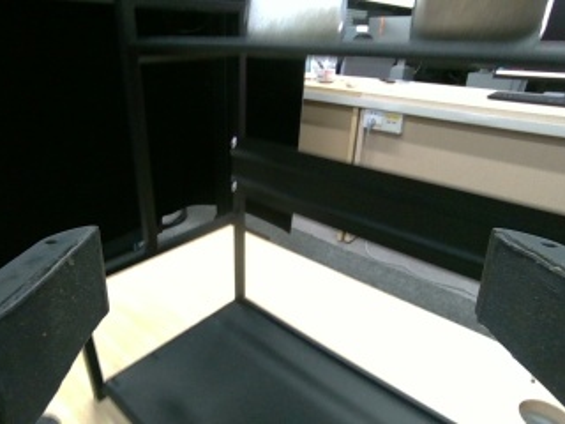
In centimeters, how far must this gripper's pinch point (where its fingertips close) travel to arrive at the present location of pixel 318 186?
23.4

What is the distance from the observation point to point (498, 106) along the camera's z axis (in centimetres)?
146.4

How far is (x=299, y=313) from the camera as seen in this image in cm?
49.3

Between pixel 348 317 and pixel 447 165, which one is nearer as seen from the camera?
pixel 348 317

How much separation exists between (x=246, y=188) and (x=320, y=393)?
212mm

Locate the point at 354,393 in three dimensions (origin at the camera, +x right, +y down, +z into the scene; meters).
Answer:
(0.067, 0.173, 0.371)

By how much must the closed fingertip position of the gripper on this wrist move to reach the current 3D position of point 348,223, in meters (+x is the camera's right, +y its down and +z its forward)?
(0.055, 0.003, 0.219)

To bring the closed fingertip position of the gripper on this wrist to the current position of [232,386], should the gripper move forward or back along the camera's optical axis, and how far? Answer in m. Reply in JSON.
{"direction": "forward", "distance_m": 0.255}

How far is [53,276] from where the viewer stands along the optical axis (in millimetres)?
67

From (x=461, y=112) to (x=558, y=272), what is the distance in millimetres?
1574

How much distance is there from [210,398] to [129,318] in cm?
16.1

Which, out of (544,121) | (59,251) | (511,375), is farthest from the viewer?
(544,121)

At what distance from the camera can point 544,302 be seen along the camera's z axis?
77 mm

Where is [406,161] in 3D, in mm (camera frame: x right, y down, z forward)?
(517, -211, 1651)

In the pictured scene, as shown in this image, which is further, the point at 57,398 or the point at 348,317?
the point at 348,317

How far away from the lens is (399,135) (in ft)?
5.348

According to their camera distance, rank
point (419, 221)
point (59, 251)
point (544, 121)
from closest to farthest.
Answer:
1. point (59, 251)
2. point (419, 221)
3. point (544, 121)

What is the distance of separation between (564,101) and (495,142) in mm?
339

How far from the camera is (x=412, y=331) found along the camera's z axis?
1.567 ft

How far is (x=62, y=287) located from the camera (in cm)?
7.0

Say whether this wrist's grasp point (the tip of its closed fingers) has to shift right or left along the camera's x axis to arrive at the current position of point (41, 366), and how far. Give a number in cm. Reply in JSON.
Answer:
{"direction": "left", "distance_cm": 4.3}

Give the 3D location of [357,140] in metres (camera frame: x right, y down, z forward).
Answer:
(0.330, -0.319, 1.741)

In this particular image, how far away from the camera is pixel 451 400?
38.6 centimetres

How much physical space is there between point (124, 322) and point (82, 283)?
16.32 inches

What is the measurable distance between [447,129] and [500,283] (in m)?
1.577

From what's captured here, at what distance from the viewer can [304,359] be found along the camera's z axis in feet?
1.328

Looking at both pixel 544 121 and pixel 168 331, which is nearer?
pixel 168 331
